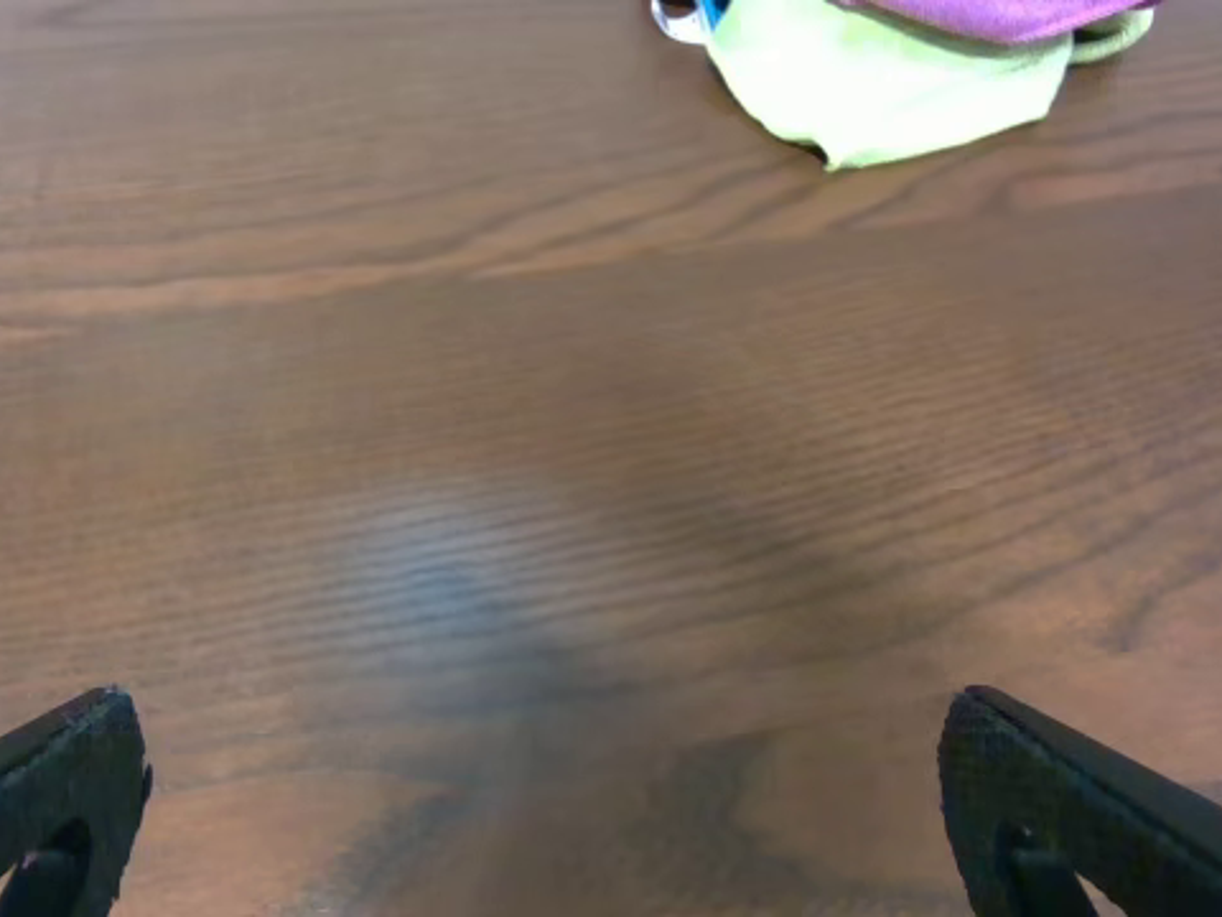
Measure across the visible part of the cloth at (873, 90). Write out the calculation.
Actual size ~ 14.6 cm
Edge pixels: (718, 71), (1043, 112)
Size in pixels = sqrt((1043 - 718)**2 + (112 - 71)**2) = 328 px
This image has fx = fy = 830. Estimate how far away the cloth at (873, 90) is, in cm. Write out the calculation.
Depth = focal length * actual size / size in pixels = 830 * 14.6 / 328 = 36.9 cm
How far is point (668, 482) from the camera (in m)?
0.250
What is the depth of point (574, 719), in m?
0.208
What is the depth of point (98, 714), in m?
0.089
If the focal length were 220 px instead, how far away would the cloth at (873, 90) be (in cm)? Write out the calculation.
Depth = focal length * actual size / size in pixels = 220 * 14.6 / 328 = 9.8 cm
